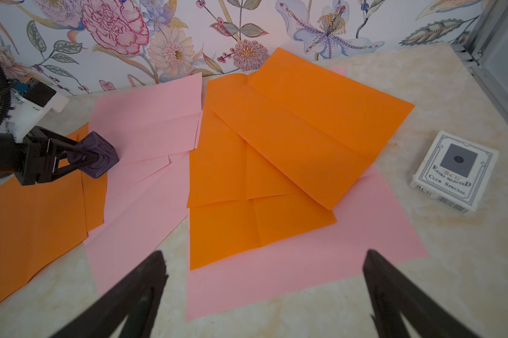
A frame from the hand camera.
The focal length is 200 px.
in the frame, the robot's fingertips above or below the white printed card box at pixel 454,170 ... Below.
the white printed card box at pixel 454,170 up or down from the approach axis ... Down.
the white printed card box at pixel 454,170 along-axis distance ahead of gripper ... 0.159 m.
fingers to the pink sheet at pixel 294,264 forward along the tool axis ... 0.106 m.
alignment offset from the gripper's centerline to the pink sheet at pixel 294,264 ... Right by 0.037 m; down by 0.146 m.
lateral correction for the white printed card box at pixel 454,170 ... Right.
